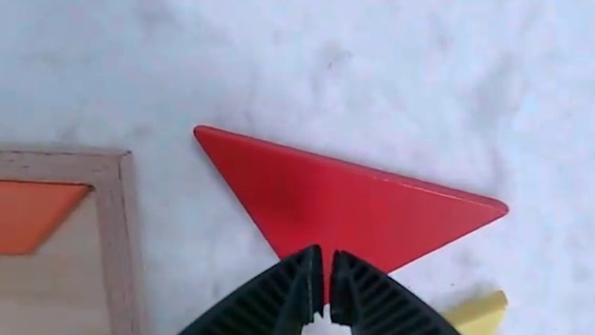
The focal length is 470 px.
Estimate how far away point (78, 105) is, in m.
0.144
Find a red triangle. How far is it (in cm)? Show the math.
Position in the image: (348, 199)
Edges: (325, 272), (352, 164)
Size in the image = √((352 − 325)² + (272 − 164)²) = 111 px
Real size ≈ 3.5 cm
Distance from the camera = focal length × real size ÷ size in the image = 470 × 3.5 ÷ 111 = 14.8 cm
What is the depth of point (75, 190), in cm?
14.5
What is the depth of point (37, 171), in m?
0.143
